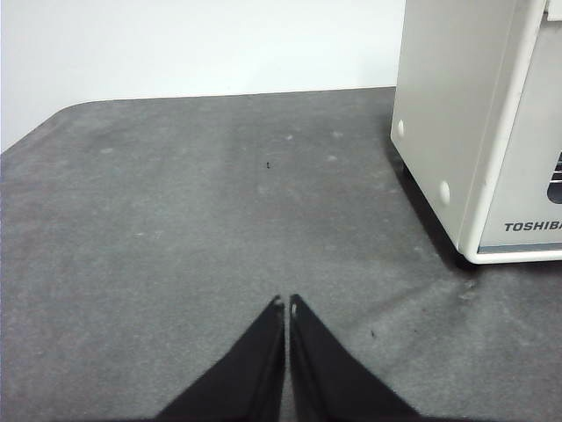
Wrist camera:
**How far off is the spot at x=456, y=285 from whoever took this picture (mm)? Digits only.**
292

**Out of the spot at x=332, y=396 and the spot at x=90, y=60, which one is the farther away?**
spot at x=90, y=60

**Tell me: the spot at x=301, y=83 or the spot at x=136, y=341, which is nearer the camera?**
spot at x=136, y=341

